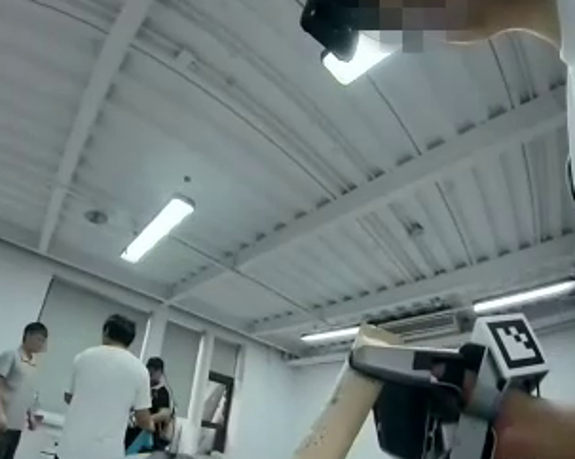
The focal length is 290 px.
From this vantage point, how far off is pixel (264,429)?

It's roughly 4.21 meters from the lens.

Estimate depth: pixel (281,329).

4.38 meters from the camera.

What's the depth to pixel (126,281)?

3.38 meters or so.

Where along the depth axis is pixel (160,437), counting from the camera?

Its depth is about 1.93 meters.

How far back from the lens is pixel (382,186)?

That's 2.33 meters.

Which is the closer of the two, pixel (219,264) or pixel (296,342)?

Pixel (219,264), I think.

